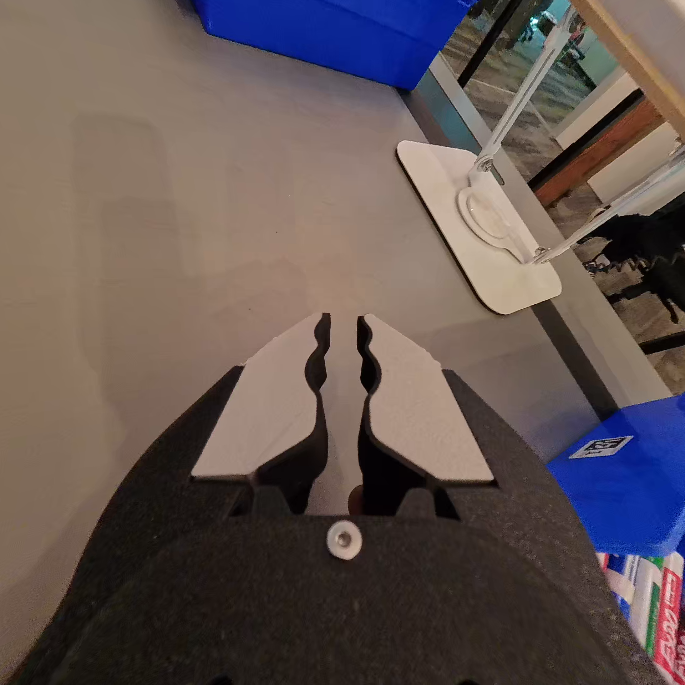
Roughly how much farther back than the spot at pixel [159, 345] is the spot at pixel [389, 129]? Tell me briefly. It's 0.183 meters deeper.
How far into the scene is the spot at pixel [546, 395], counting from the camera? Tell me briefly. Maybe 0.265 meters.
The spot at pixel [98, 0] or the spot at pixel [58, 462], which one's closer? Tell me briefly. The closer one is the spot at pixel [58, 462].
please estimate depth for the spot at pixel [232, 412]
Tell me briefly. Roughly 0.077 meters.
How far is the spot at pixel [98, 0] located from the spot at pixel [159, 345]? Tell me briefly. About 0.291 meters, straight-line.
